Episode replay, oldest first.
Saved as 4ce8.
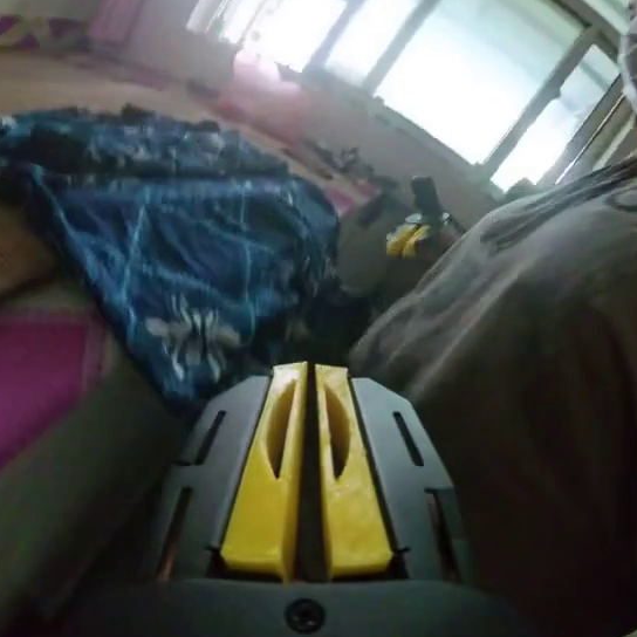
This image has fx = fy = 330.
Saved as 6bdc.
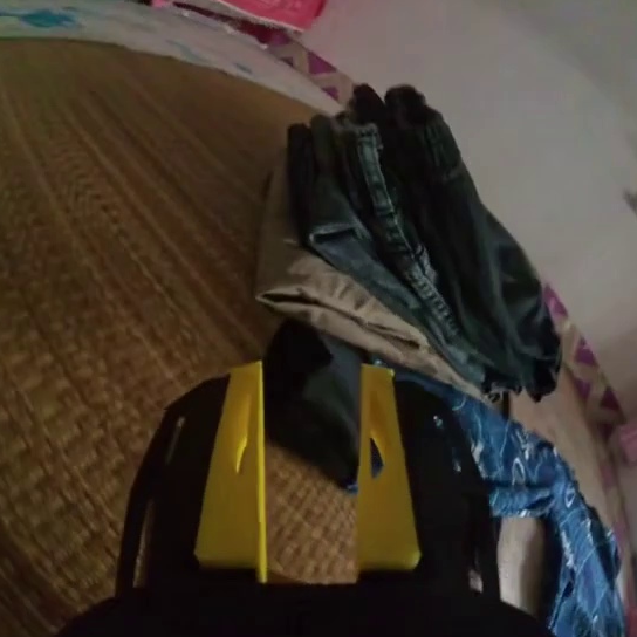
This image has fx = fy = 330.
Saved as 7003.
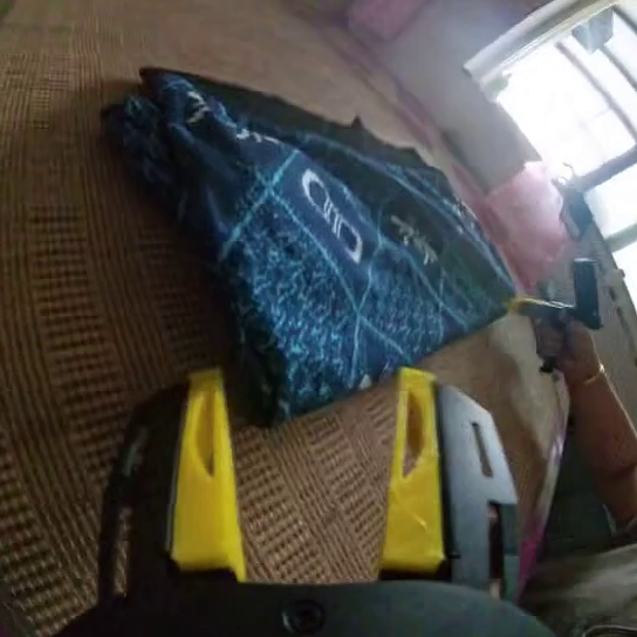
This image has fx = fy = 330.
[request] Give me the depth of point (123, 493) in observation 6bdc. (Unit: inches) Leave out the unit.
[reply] 7.5
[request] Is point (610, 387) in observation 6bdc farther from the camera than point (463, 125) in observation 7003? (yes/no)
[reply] yes
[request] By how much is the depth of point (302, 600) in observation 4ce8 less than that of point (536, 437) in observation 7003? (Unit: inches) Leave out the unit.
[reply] 17.1
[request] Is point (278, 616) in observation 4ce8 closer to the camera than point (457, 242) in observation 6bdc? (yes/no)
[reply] yes
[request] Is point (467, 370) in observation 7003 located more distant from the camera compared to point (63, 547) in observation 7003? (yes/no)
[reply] yes
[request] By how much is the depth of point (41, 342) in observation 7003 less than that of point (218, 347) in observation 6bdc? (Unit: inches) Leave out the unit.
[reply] 7.8
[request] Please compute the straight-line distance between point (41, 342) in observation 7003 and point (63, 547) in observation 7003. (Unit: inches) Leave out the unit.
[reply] 3.5
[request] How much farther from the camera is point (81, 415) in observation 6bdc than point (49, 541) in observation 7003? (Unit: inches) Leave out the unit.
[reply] 4.7
